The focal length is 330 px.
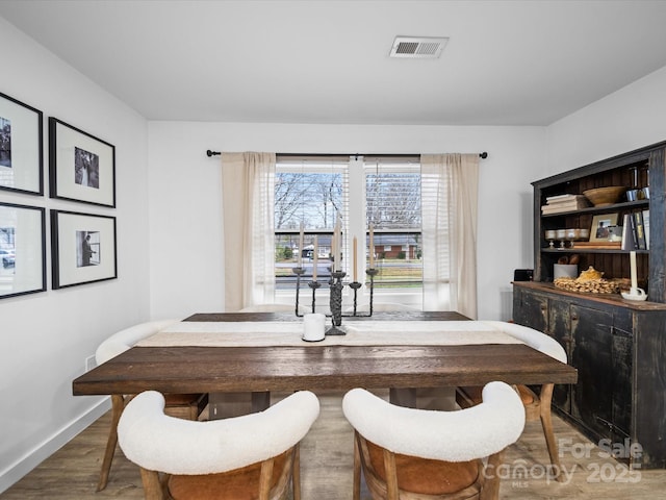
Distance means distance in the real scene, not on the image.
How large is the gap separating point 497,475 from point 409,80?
2385mm

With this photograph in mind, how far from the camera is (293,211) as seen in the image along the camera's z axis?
3301 mm

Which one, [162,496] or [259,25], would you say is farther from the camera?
[259,25]

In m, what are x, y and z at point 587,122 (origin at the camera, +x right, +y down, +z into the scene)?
(2.22, -1.11, 2.86)

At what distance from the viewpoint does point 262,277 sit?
3.17 m

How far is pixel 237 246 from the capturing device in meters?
3.14

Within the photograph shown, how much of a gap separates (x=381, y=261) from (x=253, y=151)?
1686 millimetres

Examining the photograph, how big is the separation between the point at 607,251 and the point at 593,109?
4.39 feet

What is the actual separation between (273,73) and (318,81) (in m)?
0.34

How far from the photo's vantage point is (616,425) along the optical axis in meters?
1.97

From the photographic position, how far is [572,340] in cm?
231

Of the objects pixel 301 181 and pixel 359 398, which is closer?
pixel 359 398

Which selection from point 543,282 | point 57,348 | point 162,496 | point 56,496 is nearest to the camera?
point 162,496

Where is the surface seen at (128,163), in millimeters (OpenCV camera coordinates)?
(-1816, -772, 2910)

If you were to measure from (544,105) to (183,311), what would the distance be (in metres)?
3.82

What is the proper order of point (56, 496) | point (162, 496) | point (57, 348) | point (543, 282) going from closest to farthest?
point (162, 496) < point (56, 496) < point (57, 348) < point (543, 282)

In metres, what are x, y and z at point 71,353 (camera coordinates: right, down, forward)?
(-1.78, 0.70, 2.23)

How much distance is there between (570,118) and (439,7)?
7.07 ft

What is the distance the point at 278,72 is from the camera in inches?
90.4

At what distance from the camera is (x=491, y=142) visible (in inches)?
131

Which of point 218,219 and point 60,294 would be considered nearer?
point 60,294

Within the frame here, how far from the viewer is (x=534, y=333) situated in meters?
1.96

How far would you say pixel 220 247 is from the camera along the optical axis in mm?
3236
